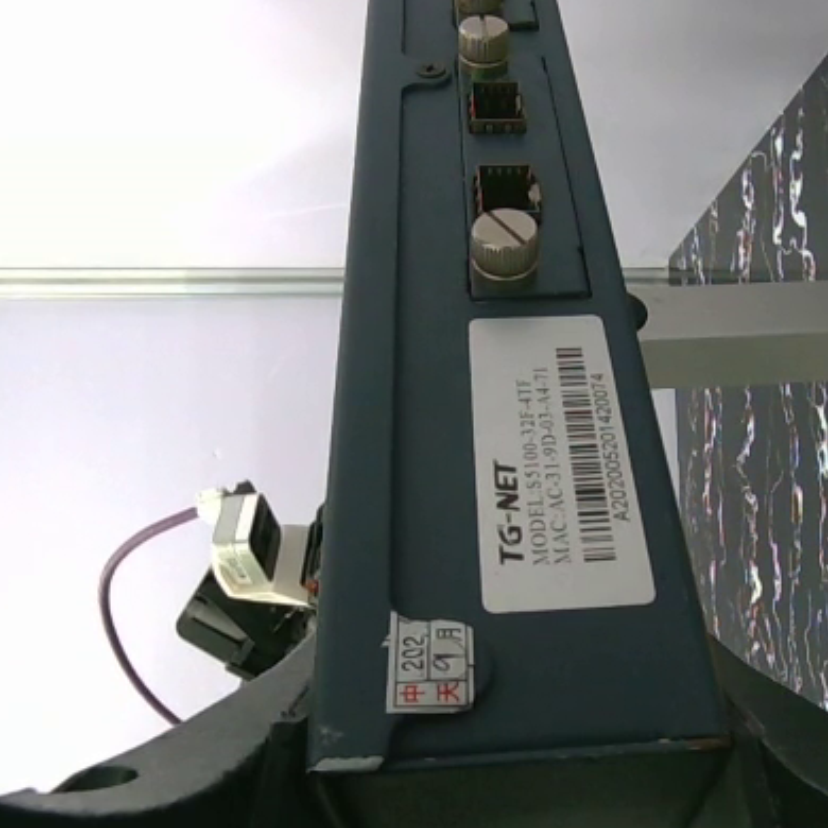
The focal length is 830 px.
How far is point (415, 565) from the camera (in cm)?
9.7
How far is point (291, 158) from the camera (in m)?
0.786
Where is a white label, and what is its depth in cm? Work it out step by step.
Pixel: (563, 531)
Edge pixels: (475, 467), (630, 459)
Size in pixels = √((630 − 475)² + (467 − 459)²) = 155 px
Physical size ≈ 2.0 cm
Depth = focal length × physical size / size in pixels = 830 × 2.0 / 155 = 10.7 cm
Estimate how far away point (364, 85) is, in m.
0.162
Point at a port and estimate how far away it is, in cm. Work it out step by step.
Pixel: (497, 98)
Edge pixels: (470, 108), (523, 108)
Size in pixels = 523 − 470 = 53 px
Physical size ≈ 1.0 cm
Depth = focal length × physical size / size in pixels = 830 × 1.0 / 53 = 15.7 cm
